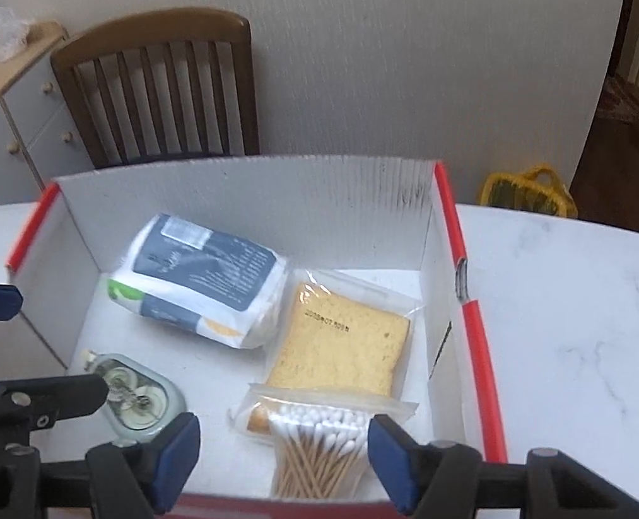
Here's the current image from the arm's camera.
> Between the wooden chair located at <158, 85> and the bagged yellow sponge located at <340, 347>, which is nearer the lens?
bagged yellow sponge
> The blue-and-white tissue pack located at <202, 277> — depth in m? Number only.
0.303
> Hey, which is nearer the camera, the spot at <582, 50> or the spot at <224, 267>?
spot at <224, 267>
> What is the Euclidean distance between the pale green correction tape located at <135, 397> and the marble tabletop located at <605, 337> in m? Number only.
0.360
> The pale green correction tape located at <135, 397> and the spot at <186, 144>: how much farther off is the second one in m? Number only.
0.779
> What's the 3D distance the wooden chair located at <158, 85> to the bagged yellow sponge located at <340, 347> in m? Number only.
0.912
